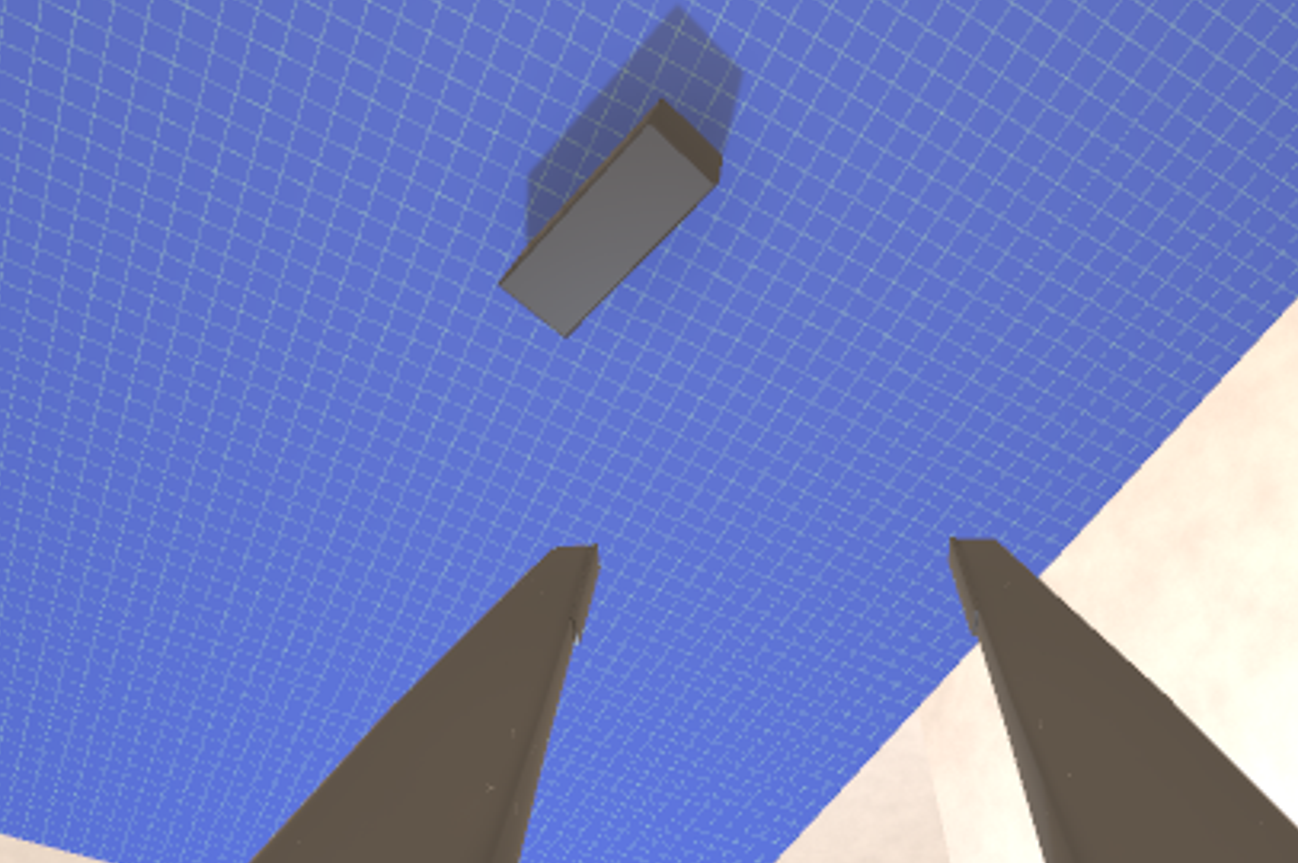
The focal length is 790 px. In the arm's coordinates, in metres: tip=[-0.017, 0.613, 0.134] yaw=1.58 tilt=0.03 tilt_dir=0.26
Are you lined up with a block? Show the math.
Block: at (615, 218)
Spot straight below the gripper: (765, 266)
Gap right in the image: about -0.043 m
Gap up in the image: about 0.029 m
Image right, in the arm's axes = (cos(yaw), sin(yaw)) = (cos(1.58), sin(1.58)) = (-0.009, 1.000)
Image up, in the arm's axes = (-sin(yaw), cos(yaw)) = (-1.000, -0.009)
Move = gap right * image right + gap up * image up = -0.043 * (-0.009, 1.000) + 0.029 * (-1.000, -0.009) = (-0.029, -0.043) m
Target = tip + move = (-0.017, 0.613) + (-0.029, -0.043) = (-0.046, 0.570) m
Length of the move = sqrt((-0.029)^2 + (-0.043)^2) = 0.052 m
Lined up (within 0.02 m)? 0.052 >= 0.02, so no
